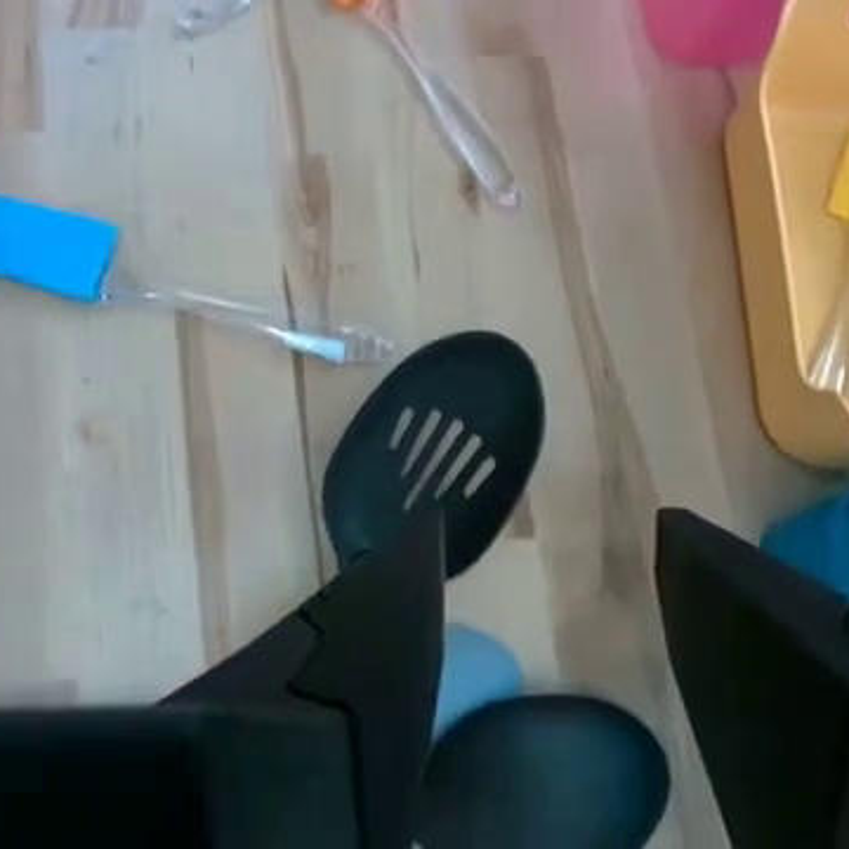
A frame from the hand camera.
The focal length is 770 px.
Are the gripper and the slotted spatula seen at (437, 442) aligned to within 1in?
No
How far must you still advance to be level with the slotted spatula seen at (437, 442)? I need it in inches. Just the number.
7.3
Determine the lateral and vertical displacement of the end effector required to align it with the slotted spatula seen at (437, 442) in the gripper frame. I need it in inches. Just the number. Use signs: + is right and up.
-1.2, -2.3
